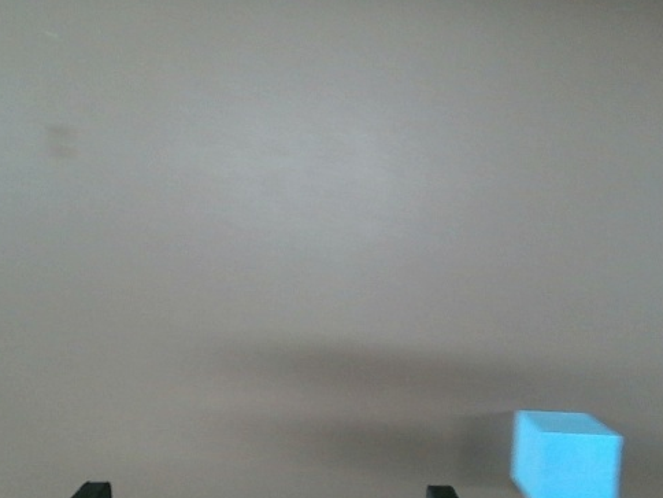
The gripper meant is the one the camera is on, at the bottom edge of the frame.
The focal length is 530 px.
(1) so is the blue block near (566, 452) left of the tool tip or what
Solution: No
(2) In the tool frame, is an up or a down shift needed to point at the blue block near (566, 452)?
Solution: down
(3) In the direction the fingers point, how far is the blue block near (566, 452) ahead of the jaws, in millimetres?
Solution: 240
